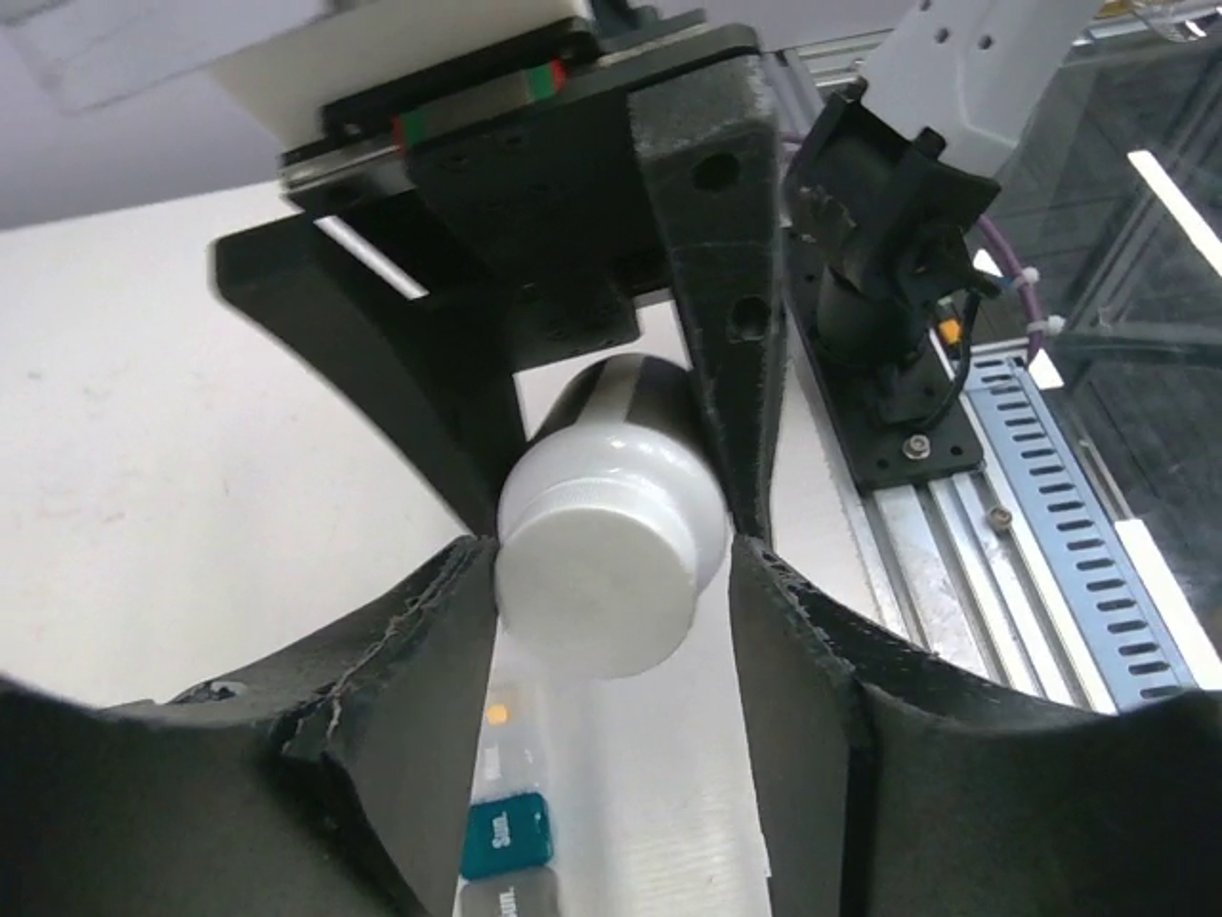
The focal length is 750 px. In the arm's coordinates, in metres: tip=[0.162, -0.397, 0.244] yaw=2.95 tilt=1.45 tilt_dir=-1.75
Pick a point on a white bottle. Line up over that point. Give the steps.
White bottle: at (613, 526)
Going straight down, the gripper lands at: (612, 556)
Offset right in the picture ≈ 0.002 m
Offset up in the picture ≈ -0.002 m
Picture right, in the arm's axes = (cos(yaw), sin(yaw)) = (cos(2.95), sin(2.95)) = (-0.982, 0.190)
Picture up, in the arm's axes = (-sin(yaw), cos(yaw)) = (-0.190, -0.982)
Move = offset right * picture right + offset up * picture up = 0.002 * (-0.982, 0.190) + (-0.002) * (-0.190, -0.982) = (-0.002, 0.002) m
New position = tip + move = (0.162, -0.397) + (-0.002, 0.002) = (0.160, -0.395) m
Distance to move = sqrt((-0.002)^2 + 0.002^2) = 0.003 m
Already lined up (within 0.02 m)? 0.003 < 0.02, so yes
